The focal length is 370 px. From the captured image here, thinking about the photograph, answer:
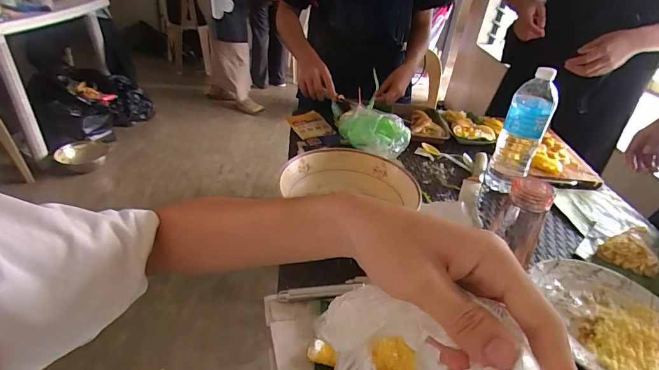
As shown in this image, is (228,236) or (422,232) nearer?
(422,232)

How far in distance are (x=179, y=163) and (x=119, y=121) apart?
581 mm

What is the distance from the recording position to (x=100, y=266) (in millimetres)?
315

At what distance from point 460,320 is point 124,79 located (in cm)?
266.2

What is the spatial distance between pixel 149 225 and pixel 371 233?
0.808 ft

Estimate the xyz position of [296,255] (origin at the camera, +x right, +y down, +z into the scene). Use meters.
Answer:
(-0.028, 0.059, 0.310)

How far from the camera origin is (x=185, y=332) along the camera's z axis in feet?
4.096

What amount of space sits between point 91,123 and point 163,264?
2.155m

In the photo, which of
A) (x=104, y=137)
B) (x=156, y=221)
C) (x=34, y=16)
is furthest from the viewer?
(x=104, y=137)

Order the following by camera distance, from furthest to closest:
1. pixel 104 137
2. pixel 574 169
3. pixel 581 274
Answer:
pixel 104 137, pixel 574 169, pixel 581 274

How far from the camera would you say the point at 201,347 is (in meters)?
1.180

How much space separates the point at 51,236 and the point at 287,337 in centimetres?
28.1

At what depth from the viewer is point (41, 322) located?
281mm

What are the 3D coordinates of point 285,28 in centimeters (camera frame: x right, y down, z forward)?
(-11.4, -40.4, 96.3)

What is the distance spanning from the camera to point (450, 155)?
0.900 m

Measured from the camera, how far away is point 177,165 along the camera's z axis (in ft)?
7.273

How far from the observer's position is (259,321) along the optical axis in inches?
48.16

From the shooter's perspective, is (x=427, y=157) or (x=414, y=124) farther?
(x=414, y=124)

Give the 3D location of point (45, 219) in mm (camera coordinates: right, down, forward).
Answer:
(-218, 27, 287)

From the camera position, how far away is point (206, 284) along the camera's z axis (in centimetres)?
140.1

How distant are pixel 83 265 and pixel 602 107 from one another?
123.6 cm

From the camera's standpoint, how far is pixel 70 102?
6.869ft

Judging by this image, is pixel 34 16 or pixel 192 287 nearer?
pixel 192 287
